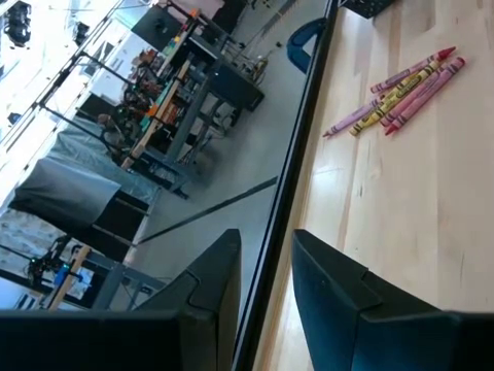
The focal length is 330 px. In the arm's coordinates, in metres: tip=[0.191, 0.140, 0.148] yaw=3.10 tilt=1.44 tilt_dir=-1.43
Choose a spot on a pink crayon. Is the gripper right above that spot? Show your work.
Pink crayon: at (371, 106)
Where the gripper would land: right of the picture
Offset right in the picture: about 0.042 m (measured in the arm's xy plane; from this camera angle, the point appears left of the landing spot)
Offset up in the picture: about 0.299 m
Picture right, in the arm's axes = (cos(yaw), sin(yaw)) = (cos(3.10), sin(3.10)) = (-0.999, 0.042)
Picture up, in the arm's axes = (-sin(yaw), cos(yaw)) = (-0.042, -0.999)
Move = offset right * picture right + offset up * picture up = 0.042 * (-0.999, 0.042) + 0.299 * (-0.042, -0.999) = (-0.055, -0.297) m
Goal = tip + move = (0.191, 0.140) + (-0.055, -0.297) = (0.136, -0.157) m
Distance to move = sqrt((-0.055)^2 + (-0.297)^2) = 0.302 m
Lined up (within 0.02 m)? 0.302 >= 0.02, so no
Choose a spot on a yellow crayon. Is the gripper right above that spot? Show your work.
Yellow crayon: at (414, 80)
Where the gripper would land: right of the picture
Offset right in the picture: about 0.089 m (measured in the arm's xy plane; from this camera angle, the point appears left of the landing spot)
Offset up in the picture: about 0.270 m
Picture right, in the arm's axes = (cos(yaw), sin(yaw)) = (cos(3.10), sin(3.10)) = (-0.999, 0.042)
Picture up, in the arm's axes = (-sin(yaw), cos(yaw)) = (-0.042, -0.999)
Move = offset right * picture right + offset up * picture up = 0.089 * (-0.999, 0.042) + 0.270 * (-0.042, -0.999) = (-0.100, -0.266) m
Goal = tip + move = (0.191, 0.140) + (-0.100, -0.266) = (0.091, -0.126) m
Distance to move = sqrt((-0.100)^2 + (-0.266)^2) = 0.284 m
Lined up (within 0.02 m)? 0.284 >= 0.02, so no
